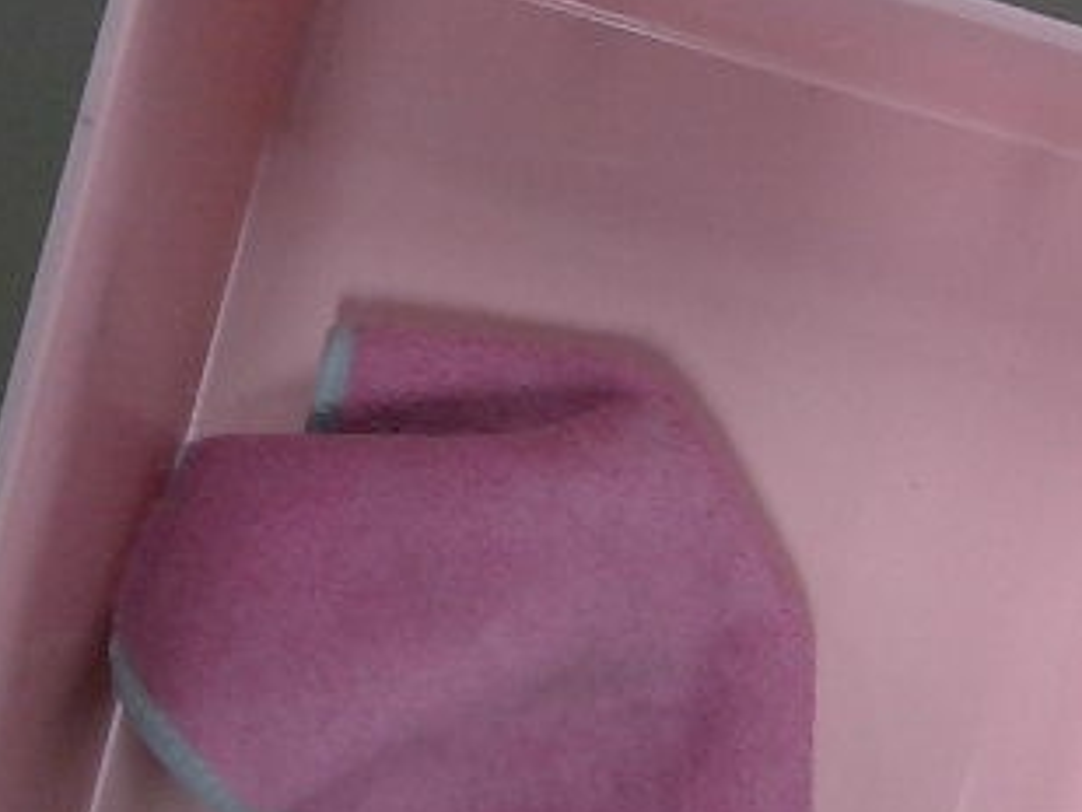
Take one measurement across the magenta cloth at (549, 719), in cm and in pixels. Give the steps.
Physical size ≈ 13.7 cm
Edges: (134, 719), (810, 719)
Size in pixels = 810 − 134 = 676 px
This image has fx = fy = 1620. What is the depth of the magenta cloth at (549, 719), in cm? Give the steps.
Distance from the camera = focal length × physical size ÷ size in pixels = 1620 × 13.7 ÷ 676 = 32.8 cm
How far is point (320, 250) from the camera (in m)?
0.342
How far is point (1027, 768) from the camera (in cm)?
36.5
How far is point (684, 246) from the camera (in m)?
0.349
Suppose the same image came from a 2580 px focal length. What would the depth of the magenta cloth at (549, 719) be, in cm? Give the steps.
Distance from the camera = focal length × physical size ÷ size in pixels = 2580 × 13.7 ÷ 676 = 52.3 cm
